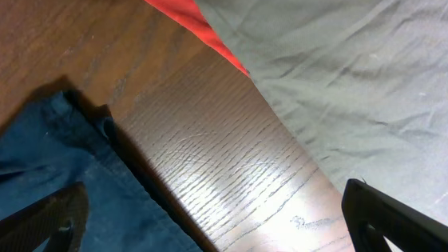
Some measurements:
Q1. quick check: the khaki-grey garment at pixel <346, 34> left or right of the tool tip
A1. right

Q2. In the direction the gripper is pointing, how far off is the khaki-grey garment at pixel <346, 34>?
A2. 127 millimetres

